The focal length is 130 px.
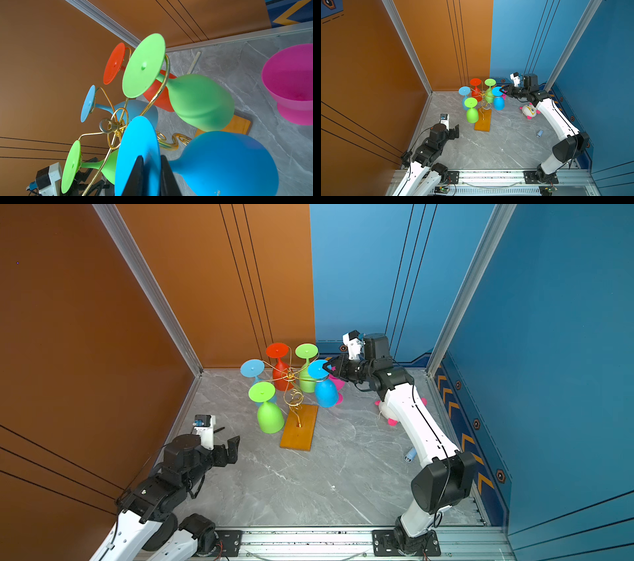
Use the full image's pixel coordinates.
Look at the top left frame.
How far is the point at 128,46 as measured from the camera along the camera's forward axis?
2.532 ft

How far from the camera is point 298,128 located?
29.1 centimetres

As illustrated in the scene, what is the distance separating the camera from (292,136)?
11.62 inches

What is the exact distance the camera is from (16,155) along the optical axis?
544mm

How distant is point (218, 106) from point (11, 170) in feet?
2.724

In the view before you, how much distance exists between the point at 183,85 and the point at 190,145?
7.4 centimetres

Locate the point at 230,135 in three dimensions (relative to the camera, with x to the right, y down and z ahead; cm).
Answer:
(7.2, 3.3, 13.2)

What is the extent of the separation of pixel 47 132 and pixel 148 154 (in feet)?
2.370

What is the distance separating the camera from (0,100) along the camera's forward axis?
0.481 meters

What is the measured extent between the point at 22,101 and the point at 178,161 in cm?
70.8

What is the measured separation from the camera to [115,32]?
2.269 feet

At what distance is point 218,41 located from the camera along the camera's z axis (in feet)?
1.611

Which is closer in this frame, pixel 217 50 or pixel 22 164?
pixel 217 50

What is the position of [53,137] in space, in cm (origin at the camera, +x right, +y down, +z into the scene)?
(-49.5, 17.3, 61.3)

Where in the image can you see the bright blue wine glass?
(227, 166)

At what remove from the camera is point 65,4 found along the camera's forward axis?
0.547 m

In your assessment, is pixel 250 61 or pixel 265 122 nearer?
pixel 265 122
